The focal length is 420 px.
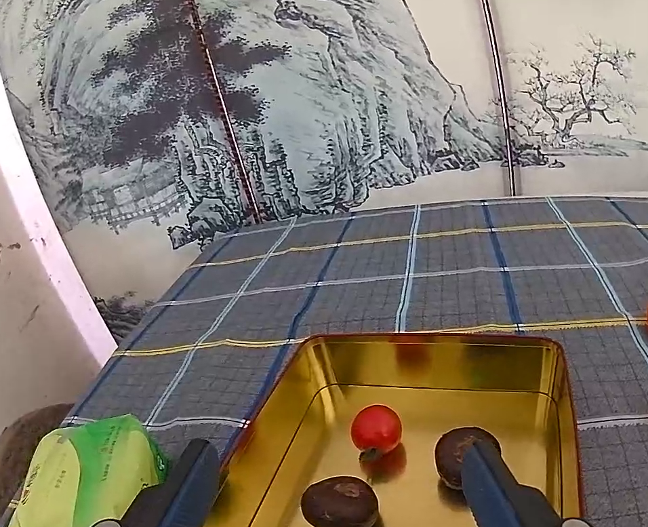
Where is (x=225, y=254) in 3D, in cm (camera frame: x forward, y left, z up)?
(65.3, 15.6, 1.8)

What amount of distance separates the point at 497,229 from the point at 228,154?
1.657 feet

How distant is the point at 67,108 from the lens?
2.383 feet

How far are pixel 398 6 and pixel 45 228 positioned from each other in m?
0.901

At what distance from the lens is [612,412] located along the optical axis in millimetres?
216

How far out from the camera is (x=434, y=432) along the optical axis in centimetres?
24.8

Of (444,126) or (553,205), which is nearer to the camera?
(553,205)

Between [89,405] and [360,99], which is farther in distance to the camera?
[360,99]

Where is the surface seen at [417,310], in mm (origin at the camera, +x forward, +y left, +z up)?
(380, -86, -42)

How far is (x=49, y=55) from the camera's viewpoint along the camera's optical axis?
2.203 ft

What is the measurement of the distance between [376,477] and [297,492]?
0.050 m

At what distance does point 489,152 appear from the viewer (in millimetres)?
719

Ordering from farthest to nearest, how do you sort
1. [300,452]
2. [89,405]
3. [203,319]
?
1. [203,319]
2. [89,405]
3. [300,452]

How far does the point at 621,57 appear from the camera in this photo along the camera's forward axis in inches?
22.28

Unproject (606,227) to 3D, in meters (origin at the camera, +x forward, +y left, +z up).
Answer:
(0.457, -0.365, 0.063)

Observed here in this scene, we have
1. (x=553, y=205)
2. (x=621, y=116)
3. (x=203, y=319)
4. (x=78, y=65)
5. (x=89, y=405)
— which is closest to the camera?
(x=89, y=405)

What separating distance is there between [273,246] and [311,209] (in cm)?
19.5

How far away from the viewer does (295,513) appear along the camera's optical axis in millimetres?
214

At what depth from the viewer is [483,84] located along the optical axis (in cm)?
66.7

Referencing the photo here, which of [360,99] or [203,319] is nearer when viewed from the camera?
[203,319]

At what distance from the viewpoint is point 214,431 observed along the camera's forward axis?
0.933ft

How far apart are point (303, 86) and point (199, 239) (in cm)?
37.4

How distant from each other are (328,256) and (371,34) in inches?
16.31
